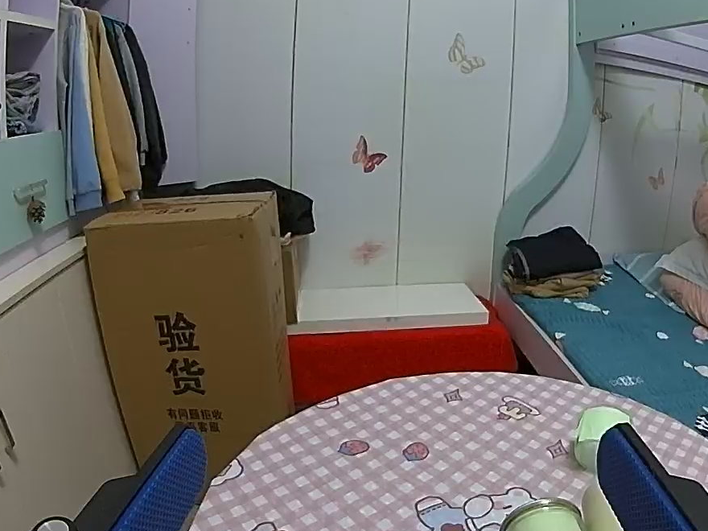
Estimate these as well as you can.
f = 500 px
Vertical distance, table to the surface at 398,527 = 0.0 centimeters.
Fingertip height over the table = 25.9 centimeters.
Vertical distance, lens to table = 33.7 centimeters.
